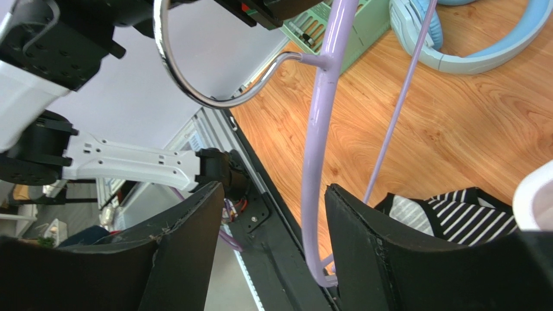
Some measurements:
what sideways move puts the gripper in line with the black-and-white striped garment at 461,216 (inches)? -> Right: 9.5 in
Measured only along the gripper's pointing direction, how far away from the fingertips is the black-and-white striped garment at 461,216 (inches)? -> Approx. 3.2 in
